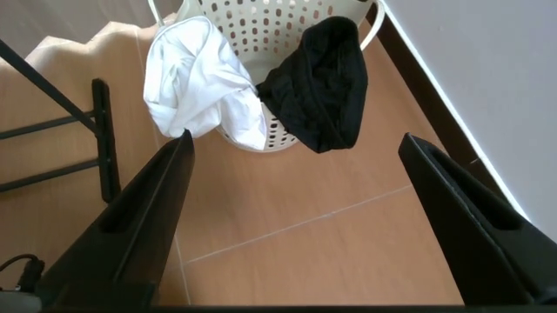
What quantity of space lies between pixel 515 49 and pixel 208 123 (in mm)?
679

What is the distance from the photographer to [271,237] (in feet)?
2.42

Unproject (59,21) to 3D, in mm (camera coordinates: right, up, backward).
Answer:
(-654, 410, -839)

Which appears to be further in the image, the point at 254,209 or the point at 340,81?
the point at 254,209

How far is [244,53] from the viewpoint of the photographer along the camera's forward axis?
0.87 metres

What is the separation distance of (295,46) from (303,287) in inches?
26.25

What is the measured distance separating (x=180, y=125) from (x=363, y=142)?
557mm

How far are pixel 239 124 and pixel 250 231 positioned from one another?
0.32 metres

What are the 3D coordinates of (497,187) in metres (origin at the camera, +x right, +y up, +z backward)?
(0.585, -0.079, -0.742)

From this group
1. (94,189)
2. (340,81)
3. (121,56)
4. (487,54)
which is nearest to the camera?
(340,81)

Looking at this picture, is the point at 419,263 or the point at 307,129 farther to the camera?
the point at 419,263

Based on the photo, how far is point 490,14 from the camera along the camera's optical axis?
64.1cm

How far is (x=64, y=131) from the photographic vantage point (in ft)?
2.72

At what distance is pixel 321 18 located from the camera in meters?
0.71

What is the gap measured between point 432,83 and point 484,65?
0.17 meters

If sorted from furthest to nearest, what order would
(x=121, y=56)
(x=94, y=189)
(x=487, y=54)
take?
(x=121, y=56) > (x=94, y=189) > (x=487, y=54)

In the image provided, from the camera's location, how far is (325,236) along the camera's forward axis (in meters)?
0.74

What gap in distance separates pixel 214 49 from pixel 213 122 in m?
0.14

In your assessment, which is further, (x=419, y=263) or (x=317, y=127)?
(x=419, y=263)

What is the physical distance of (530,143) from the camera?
63.8cm

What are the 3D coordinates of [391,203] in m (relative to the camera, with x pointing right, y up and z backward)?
(0.320, -0.128, -0.790)

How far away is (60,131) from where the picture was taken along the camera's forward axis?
82.9 cm

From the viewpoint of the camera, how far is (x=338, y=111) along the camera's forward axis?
1.667ft
